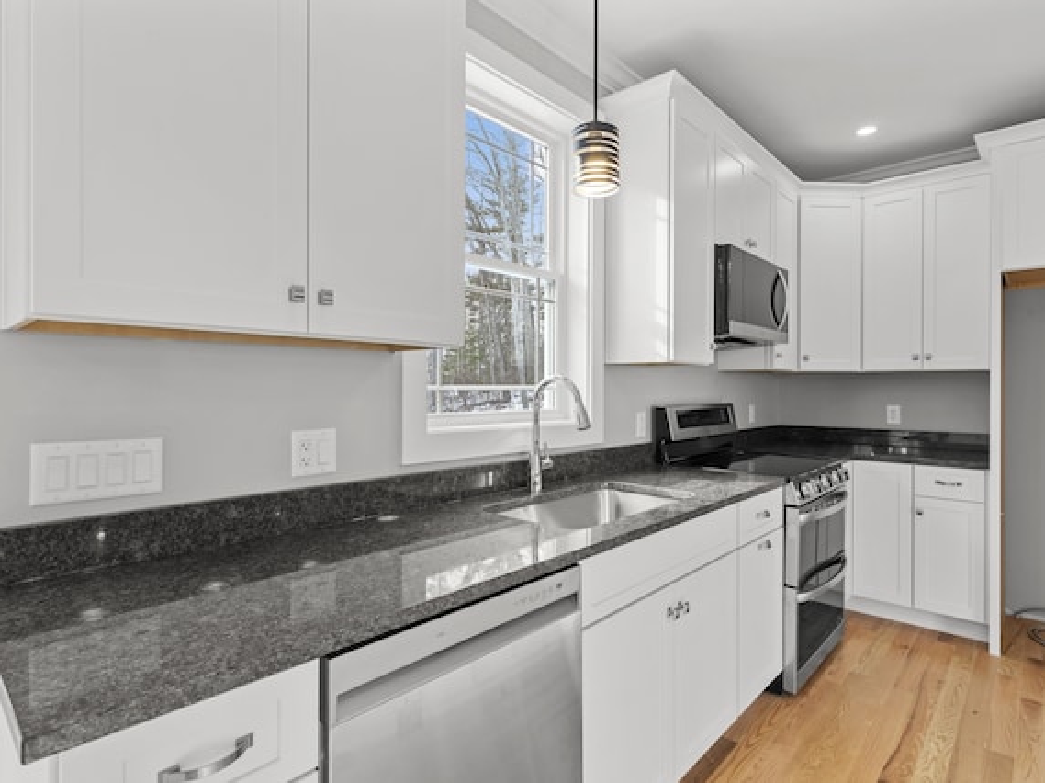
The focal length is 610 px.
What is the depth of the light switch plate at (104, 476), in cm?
119.2
